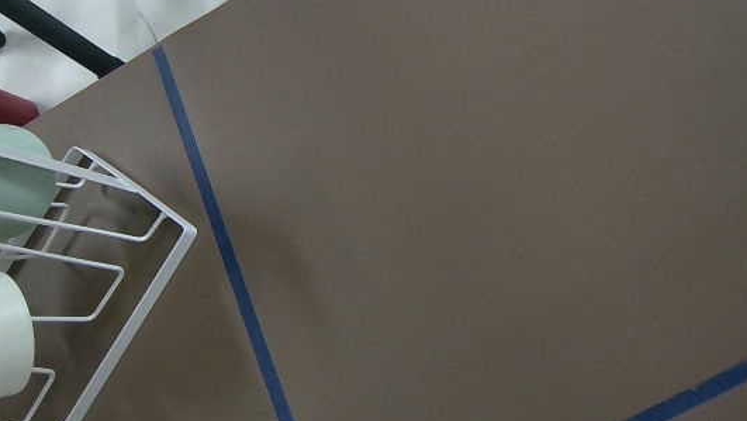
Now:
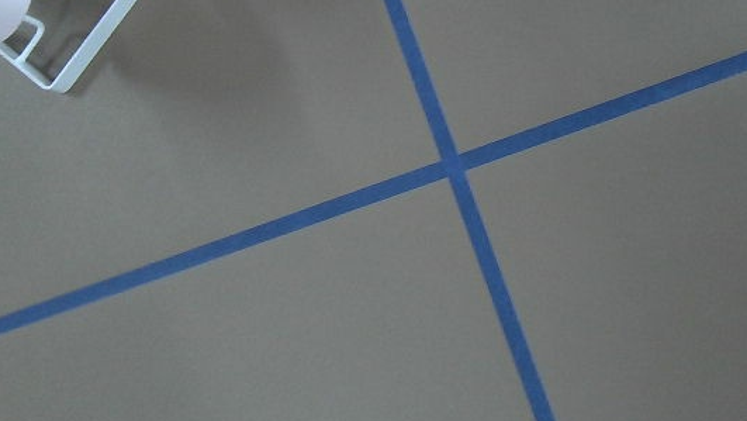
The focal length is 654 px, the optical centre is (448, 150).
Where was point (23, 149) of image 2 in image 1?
out of view
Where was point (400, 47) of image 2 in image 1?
out of view
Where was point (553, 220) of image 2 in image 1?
out of view
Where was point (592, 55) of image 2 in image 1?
out of view
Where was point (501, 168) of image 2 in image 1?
out of view
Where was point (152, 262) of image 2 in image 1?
out of view
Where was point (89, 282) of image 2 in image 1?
out of view
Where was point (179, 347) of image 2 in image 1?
out of view
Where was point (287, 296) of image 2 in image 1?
out of view
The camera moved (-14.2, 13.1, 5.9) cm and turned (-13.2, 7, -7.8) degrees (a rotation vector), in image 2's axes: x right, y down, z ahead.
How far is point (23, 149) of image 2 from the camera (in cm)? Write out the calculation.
In image 1: out of view, so can't triangulate
Depth ≈ 38.6 cm
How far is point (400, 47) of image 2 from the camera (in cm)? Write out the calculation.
In image 1: out of view, so can't triangulate
Depth ≈ 36.4 cm
